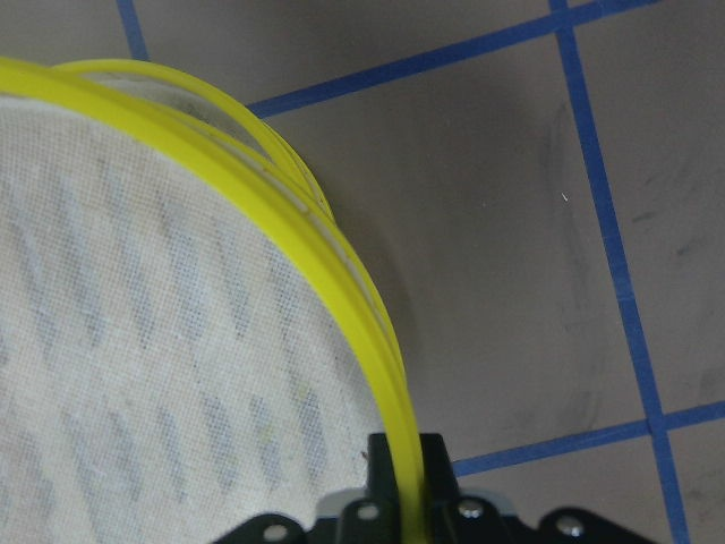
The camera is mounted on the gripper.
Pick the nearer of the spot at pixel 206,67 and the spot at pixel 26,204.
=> the spot at pixel 26,204
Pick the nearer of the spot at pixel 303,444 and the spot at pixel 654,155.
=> the spot at pixel 303,444
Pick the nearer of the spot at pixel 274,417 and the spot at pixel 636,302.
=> the spot at pixel 274,417
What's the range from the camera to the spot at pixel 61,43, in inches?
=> 12.4 in
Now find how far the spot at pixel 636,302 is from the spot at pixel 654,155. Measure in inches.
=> 3.3 in
